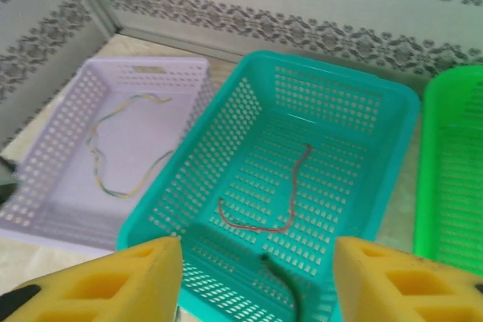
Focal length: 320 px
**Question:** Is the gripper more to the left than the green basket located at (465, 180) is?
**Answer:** yes

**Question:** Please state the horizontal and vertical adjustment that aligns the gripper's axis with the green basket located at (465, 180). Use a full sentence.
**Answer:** To center the green basket located at (465, 180) on the tool axis, the gripper moves 11.4 in right and 6.8 in down.

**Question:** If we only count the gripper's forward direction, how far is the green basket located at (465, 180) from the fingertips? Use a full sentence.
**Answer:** To be level with the green basket located at (465, 180), the gripper must still advance 11.4 in.

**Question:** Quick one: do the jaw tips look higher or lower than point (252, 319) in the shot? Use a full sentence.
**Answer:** In the shot, the jaw tips appear higher than point (252, 319).

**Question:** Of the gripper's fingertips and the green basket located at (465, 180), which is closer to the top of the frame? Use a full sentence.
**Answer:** The green basket located at (465, 180) is nearer the top of the frame than the gripper's fingertips.

